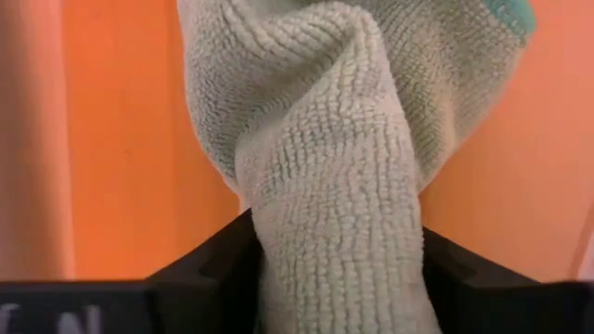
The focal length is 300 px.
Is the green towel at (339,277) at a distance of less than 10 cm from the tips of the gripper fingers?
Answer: yes
